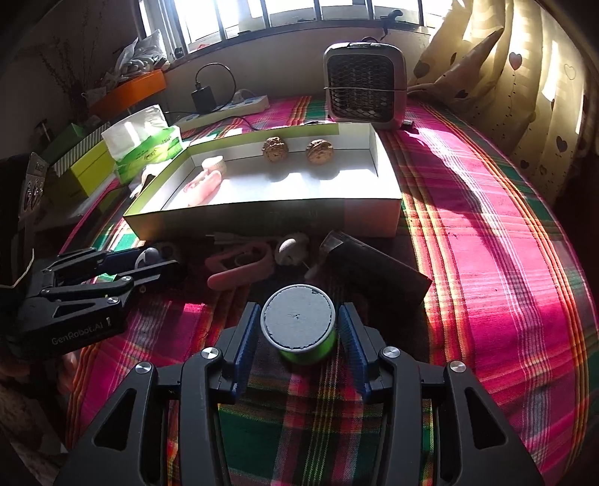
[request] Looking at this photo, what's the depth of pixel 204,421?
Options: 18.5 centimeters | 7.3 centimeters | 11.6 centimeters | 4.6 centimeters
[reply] 4.6 centimeters
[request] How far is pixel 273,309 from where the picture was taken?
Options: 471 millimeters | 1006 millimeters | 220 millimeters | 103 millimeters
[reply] 103 millimeters
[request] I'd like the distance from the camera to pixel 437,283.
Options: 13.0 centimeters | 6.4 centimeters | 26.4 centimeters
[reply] 13.0 centimeters
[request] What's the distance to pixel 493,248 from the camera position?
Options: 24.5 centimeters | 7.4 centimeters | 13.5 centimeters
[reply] 13.5 centimeters
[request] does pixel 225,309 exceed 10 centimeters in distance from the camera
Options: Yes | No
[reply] Yes
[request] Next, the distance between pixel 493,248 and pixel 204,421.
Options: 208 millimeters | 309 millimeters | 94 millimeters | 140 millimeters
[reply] 208 millimeters
